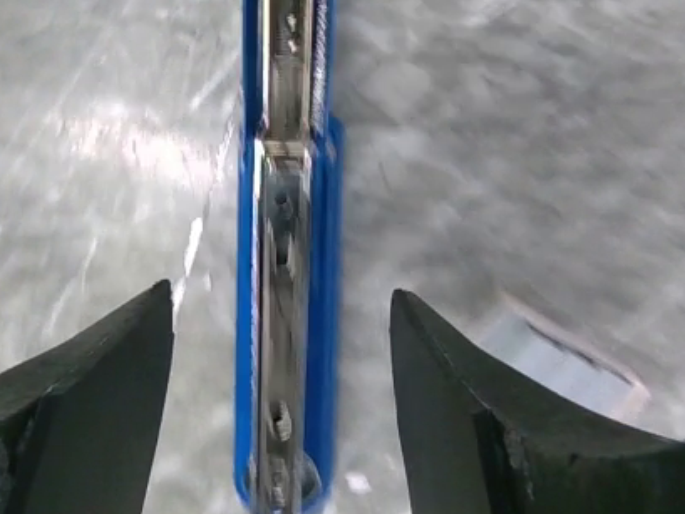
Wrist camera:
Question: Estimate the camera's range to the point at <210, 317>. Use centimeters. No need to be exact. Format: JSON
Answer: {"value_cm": 23}

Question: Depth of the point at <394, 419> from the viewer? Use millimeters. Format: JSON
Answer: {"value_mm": 244}

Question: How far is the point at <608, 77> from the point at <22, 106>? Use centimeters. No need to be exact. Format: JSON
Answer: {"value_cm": 18}

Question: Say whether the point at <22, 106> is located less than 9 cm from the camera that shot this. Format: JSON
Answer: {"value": false}

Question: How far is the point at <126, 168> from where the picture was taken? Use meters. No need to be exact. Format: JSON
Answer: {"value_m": 0.21}

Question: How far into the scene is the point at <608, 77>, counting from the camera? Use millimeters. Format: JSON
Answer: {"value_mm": 197}

